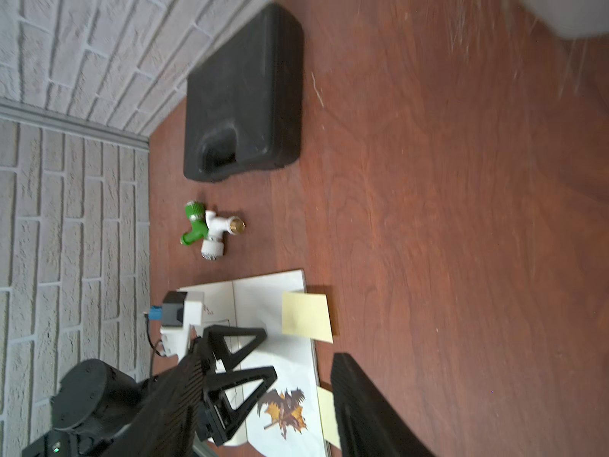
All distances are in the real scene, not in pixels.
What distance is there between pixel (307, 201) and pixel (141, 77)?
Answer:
52.1cm
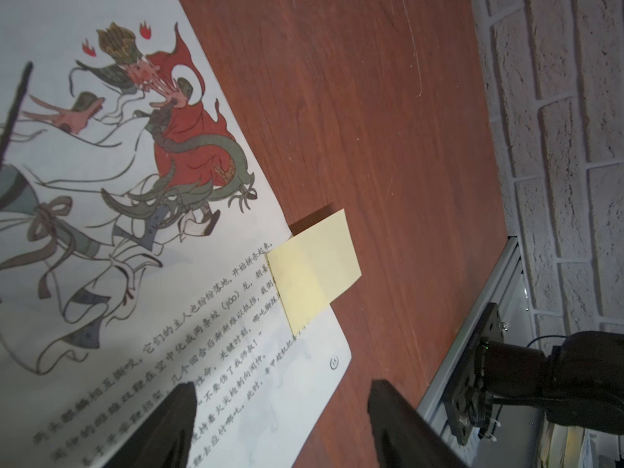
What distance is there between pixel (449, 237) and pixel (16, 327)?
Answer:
37.9cm
